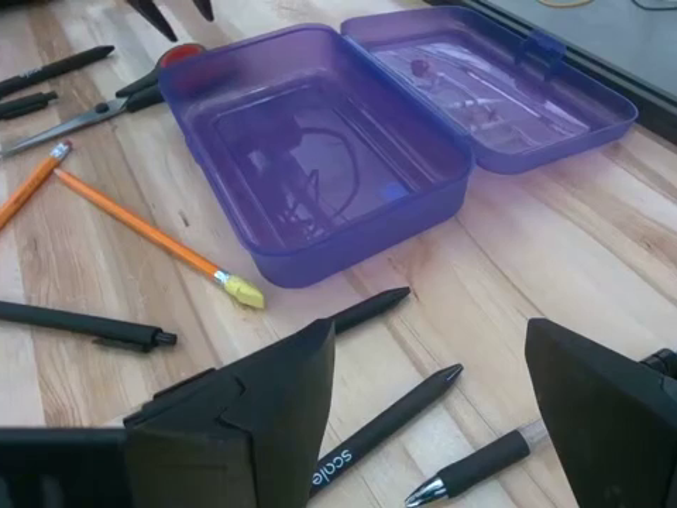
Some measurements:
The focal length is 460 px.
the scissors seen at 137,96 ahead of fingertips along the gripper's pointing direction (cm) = 29
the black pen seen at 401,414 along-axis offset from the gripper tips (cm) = 7
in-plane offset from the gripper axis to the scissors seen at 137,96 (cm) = left 21 and up 5
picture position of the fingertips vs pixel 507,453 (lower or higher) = higher
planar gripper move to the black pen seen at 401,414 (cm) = left 1 and down 8
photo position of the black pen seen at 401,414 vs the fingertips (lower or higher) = lower
